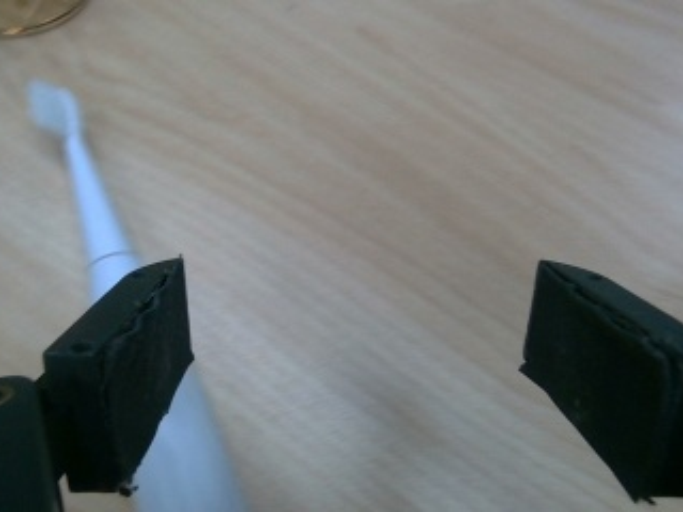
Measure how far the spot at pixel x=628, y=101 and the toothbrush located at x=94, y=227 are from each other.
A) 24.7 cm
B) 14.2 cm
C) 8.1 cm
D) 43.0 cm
A)
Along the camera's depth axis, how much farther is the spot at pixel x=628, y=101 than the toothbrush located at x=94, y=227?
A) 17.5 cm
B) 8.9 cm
B)
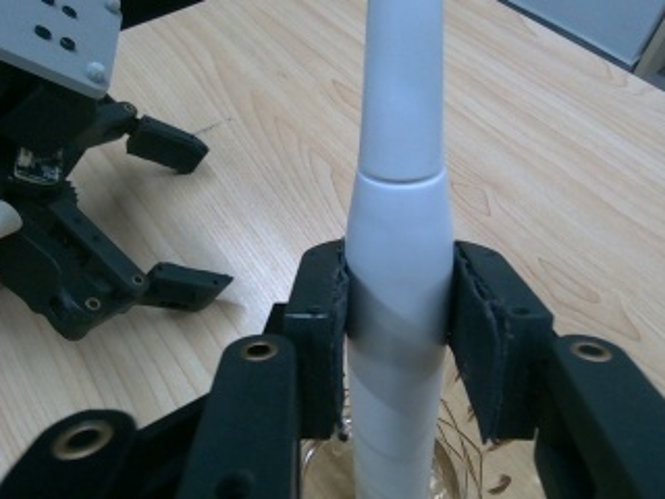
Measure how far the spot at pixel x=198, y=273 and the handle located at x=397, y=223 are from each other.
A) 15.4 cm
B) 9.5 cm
A)
